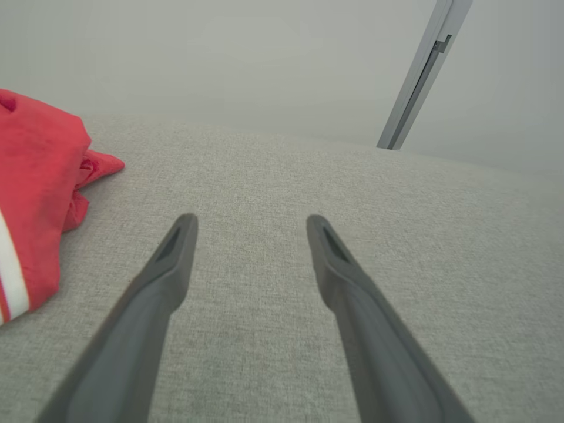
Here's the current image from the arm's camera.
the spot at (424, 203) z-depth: 29.0 cm.
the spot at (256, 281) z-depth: 18.6 cm.
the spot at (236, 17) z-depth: 55.1 cm.
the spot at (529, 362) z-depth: 17.9 cm.
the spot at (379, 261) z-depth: 21.8 cm.
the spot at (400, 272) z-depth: 21.4 cm.
